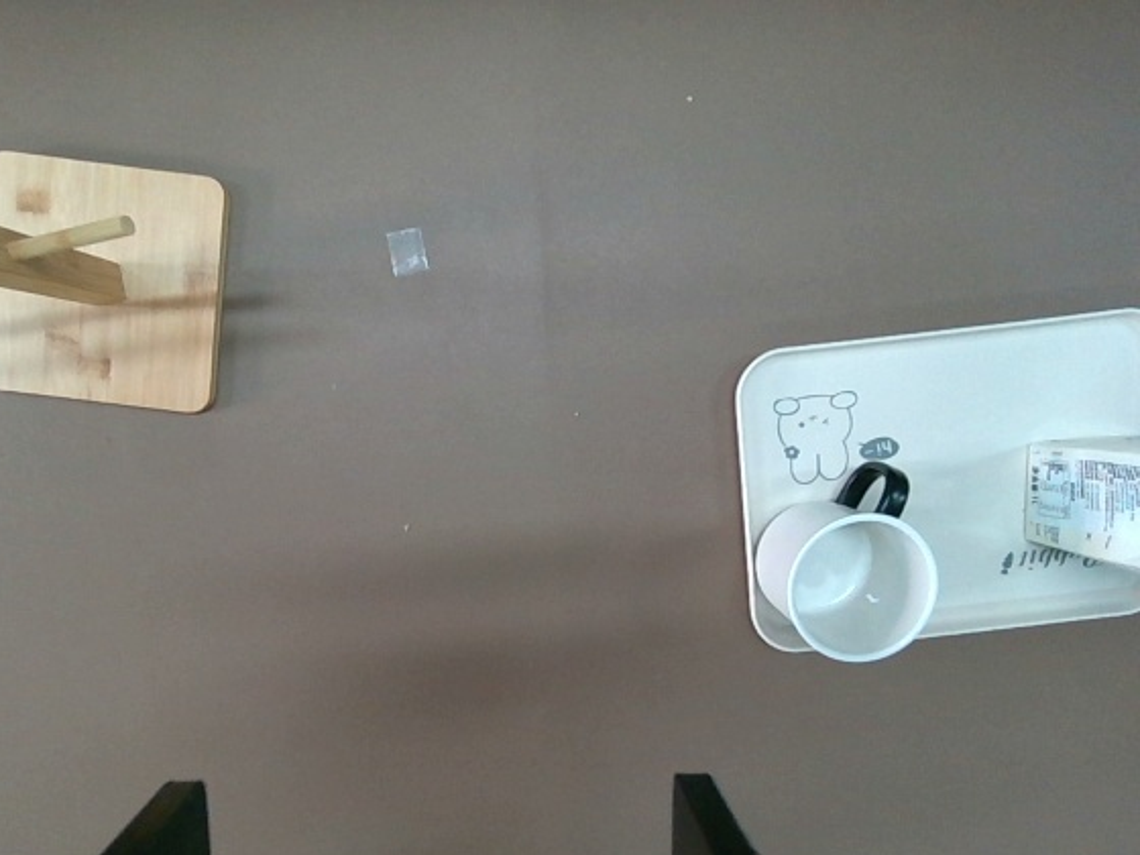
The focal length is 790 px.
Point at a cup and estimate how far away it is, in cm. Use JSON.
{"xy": [847, 575], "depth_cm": 57.5}
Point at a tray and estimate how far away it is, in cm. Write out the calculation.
Location: (951, 406)
Edge pixels: (930, 333), (963, 632)
Size in the image = sqrt((963 - 930)^2 + (632 - 333)^2) = 301 px
True size: about 22.2 cm
Distance from the camera = focal length * true size / size in the image = 790 * 22.2 / 301 = 58.3 cm
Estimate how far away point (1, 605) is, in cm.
57.7
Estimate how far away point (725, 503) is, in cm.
56.8
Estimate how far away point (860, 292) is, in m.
0.547
